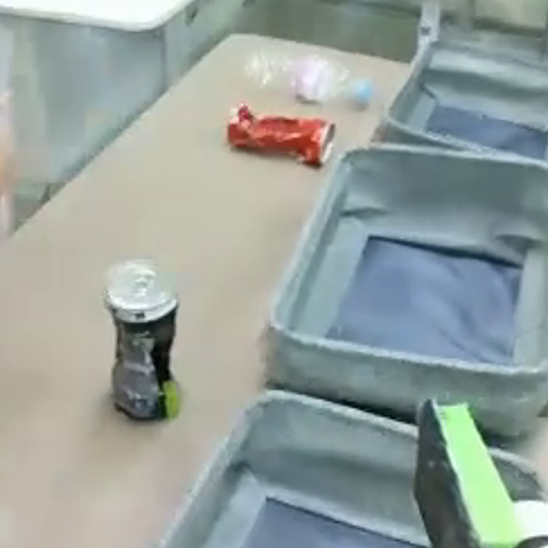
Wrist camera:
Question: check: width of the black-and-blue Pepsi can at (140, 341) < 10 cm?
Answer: yes

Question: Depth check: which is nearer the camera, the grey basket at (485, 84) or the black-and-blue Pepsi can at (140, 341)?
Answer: black-and-blue Pepsi can

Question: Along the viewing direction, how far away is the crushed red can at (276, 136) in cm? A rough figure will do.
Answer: 94

